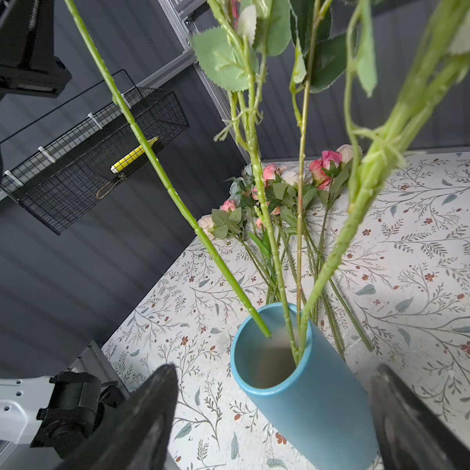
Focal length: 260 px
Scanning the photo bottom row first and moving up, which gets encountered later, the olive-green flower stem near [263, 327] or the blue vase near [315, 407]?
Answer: The olive-green flower stem
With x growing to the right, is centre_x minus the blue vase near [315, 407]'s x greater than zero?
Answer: No
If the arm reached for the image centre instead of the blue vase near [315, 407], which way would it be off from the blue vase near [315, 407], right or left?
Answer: Left
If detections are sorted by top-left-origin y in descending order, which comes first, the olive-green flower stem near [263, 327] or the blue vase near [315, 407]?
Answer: The blue vase
